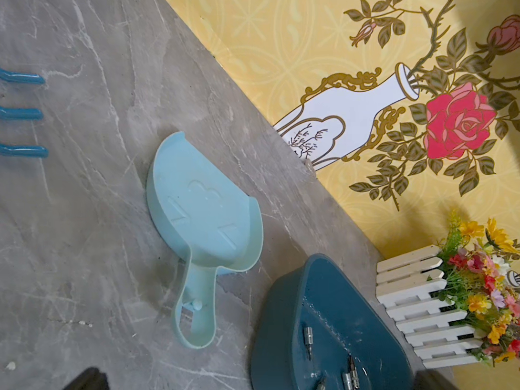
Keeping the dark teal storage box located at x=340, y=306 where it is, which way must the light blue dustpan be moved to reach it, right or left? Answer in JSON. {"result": "right"}
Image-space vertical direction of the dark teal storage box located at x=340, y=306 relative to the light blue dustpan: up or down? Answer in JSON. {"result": "down"}
